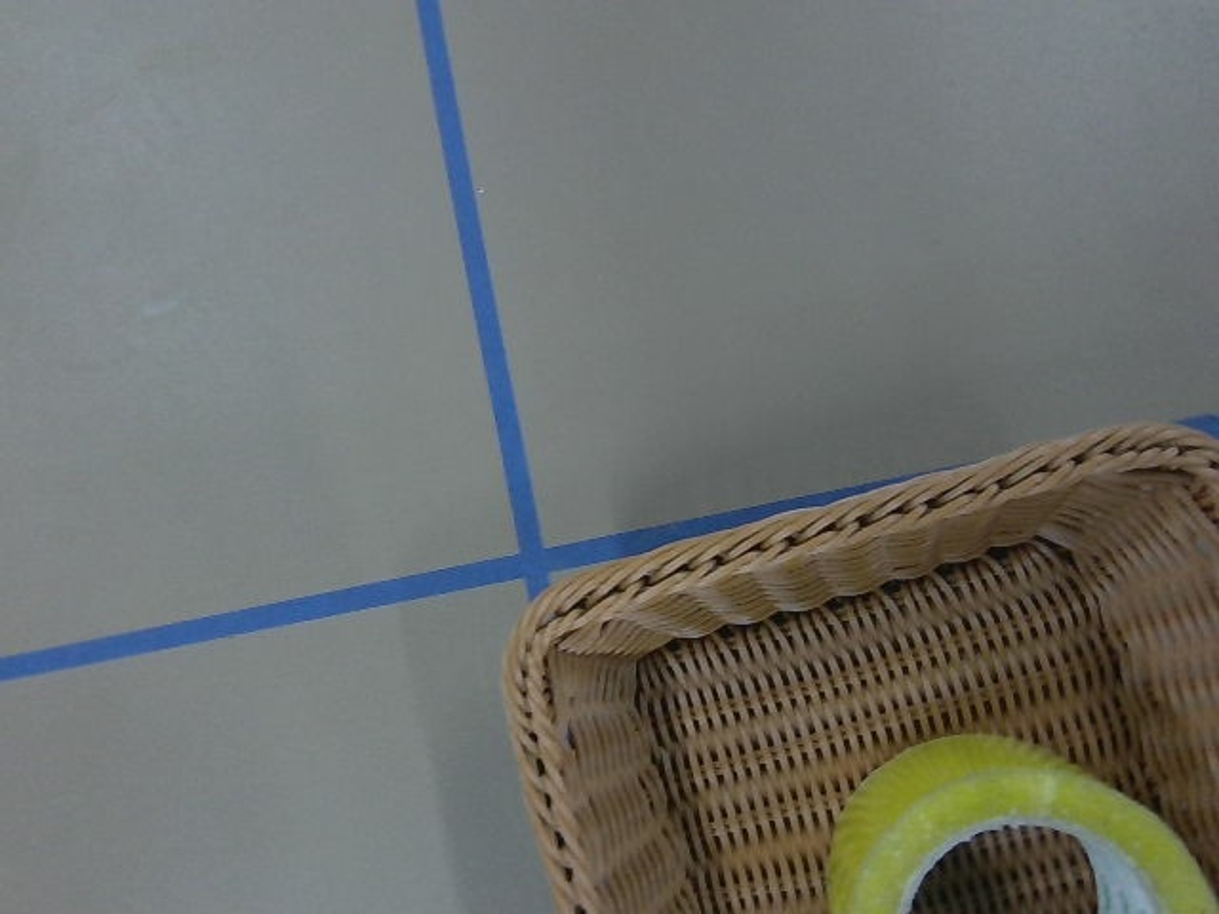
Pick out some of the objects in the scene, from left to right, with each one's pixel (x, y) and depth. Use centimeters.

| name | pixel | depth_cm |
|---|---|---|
| brown wicker basket | [694, 722] | 33.9 |
| yellow tape roll | [938, 794] | 27.8 |

